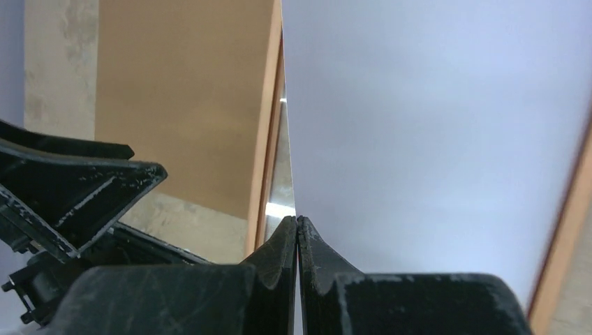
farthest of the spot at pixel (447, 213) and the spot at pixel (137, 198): spot at pixel (447, 213)
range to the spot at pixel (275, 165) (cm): 38.9
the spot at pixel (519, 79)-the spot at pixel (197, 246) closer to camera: spot at pixel (519, 79)
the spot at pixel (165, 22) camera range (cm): 42.3
